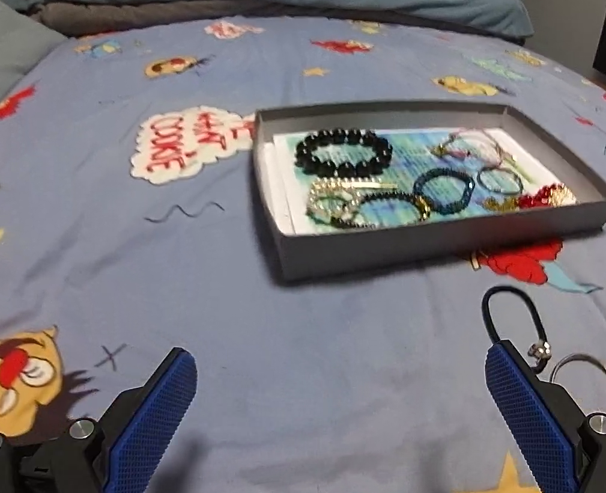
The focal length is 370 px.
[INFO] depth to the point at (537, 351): 167 mm
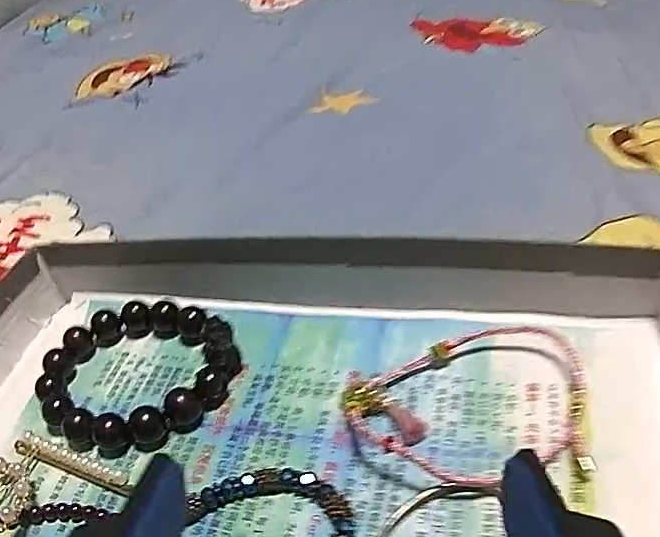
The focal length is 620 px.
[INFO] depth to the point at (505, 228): 299 mm
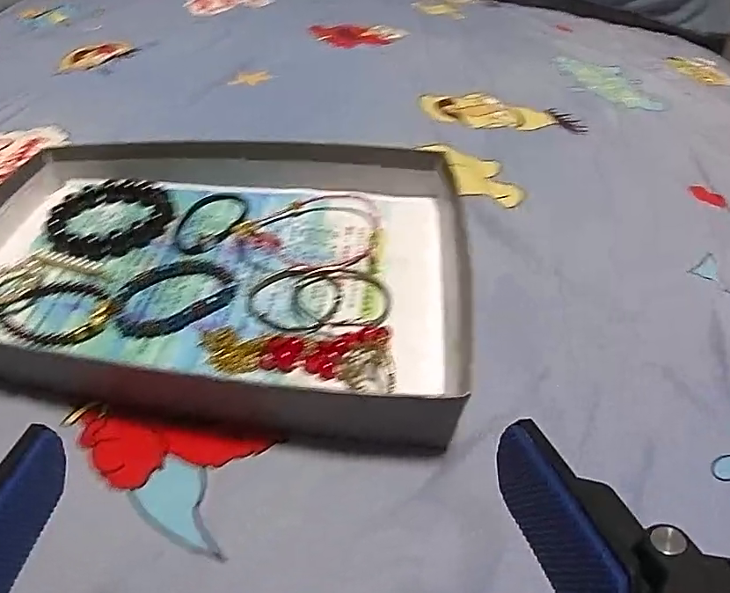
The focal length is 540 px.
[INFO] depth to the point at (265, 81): 527 mm
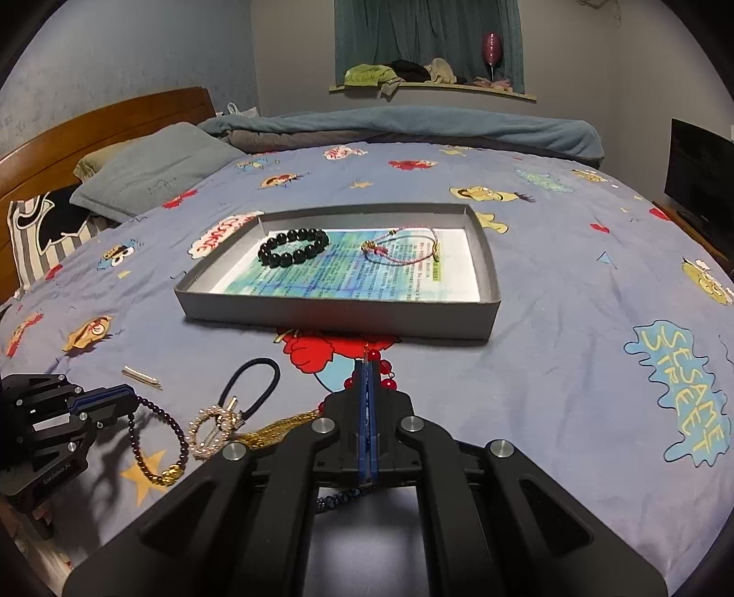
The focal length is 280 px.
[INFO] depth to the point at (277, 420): 159 mm
